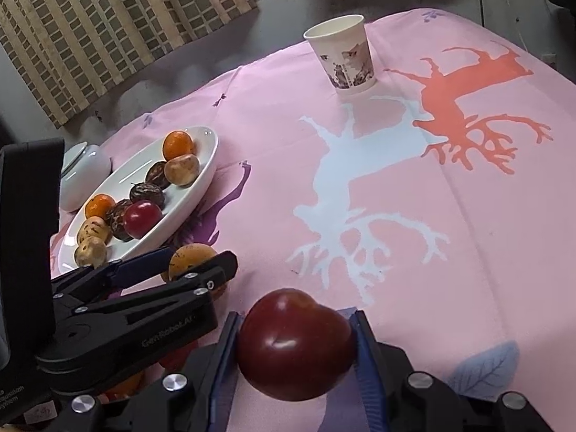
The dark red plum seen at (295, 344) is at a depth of 0.095 metres.
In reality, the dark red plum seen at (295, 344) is 0.038 metres wide.
